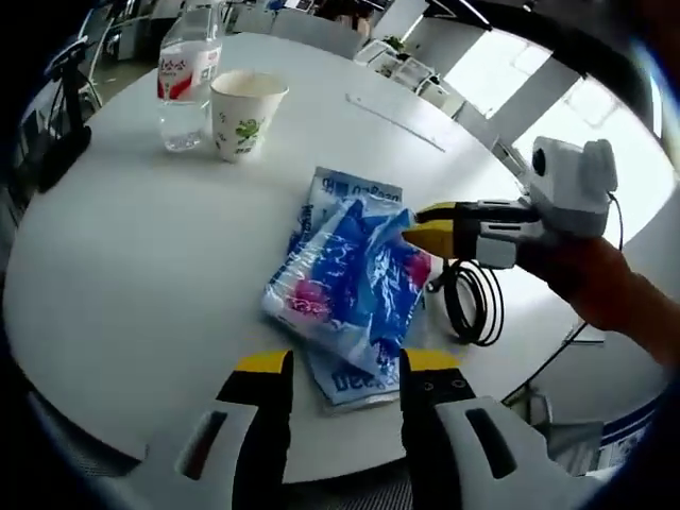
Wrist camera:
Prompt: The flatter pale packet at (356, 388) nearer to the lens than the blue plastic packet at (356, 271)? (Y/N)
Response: Y

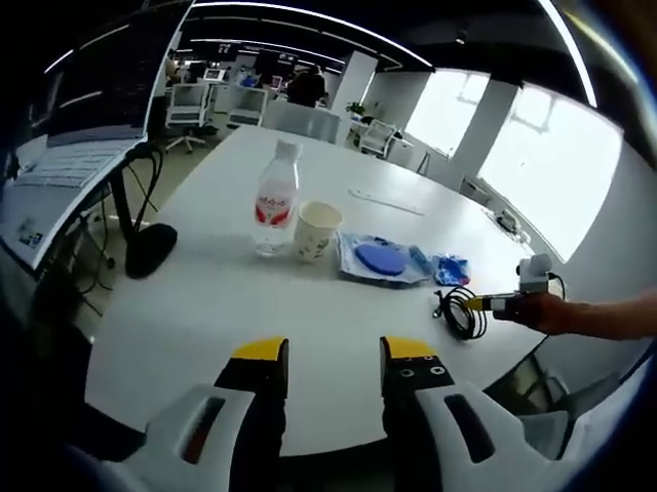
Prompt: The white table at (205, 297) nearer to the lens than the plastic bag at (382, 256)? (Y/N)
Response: Y

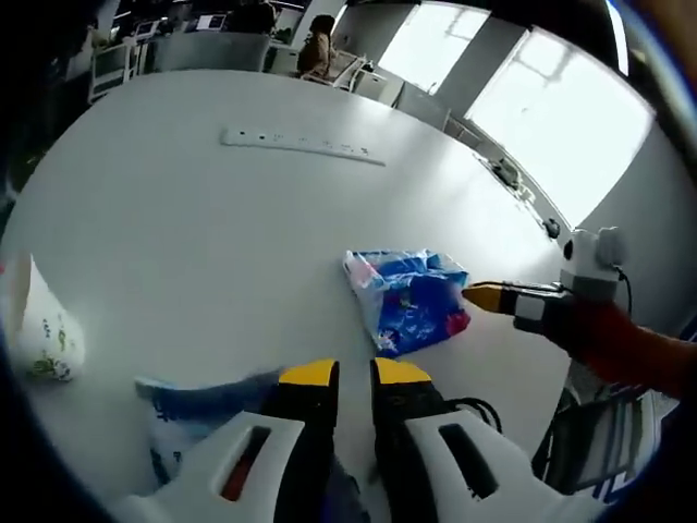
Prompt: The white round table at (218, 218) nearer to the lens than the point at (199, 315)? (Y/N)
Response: N

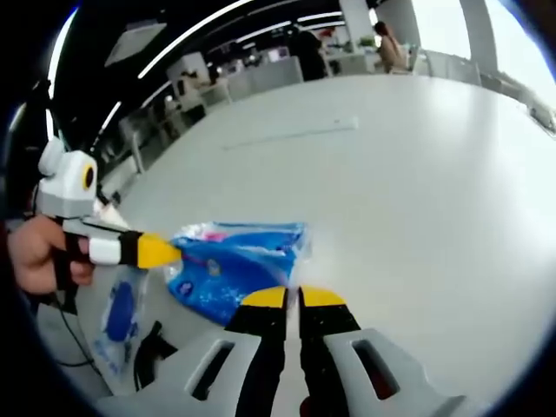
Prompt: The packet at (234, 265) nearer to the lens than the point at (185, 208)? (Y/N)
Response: Y

